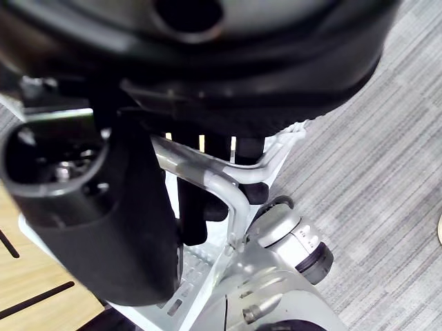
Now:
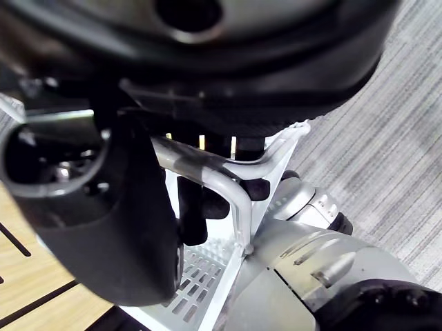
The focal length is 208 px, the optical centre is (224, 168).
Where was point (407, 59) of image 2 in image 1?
[400, 101]
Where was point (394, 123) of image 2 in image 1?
[386, 159]
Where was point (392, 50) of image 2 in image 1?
[388, 92]
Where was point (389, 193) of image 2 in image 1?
[380, 226]
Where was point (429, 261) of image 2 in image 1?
[416, 297]
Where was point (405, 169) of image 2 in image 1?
[395, 205]
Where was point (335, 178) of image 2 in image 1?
[328, 206]
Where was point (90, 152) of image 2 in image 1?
on the gripper
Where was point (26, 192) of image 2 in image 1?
on the gripper
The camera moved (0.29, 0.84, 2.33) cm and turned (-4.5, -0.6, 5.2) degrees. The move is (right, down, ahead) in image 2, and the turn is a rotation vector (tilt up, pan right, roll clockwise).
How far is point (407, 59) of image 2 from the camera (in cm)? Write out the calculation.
Same point in image 1: (400, 101)
Lens distortion: small
Without the rotation = (400, 101) rotated by (4.5, 0.6, -5.2) degrees = (402, 65)
Parallax in y = 65 - 59 = 6 px, too small to triangulate
Estimated depth: about 56.8 cm
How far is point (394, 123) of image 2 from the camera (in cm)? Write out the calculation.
Same point in image 1: (386, 159)
Lens distortion: small
Without the rotation = (386, 159) rotated by (4.5, 0.6, -5.2) degrees = (389, 127)
Parallax in x = 389 - 394 = -5 px, too small to triangulate
Estimated depth: about 58.0 cm
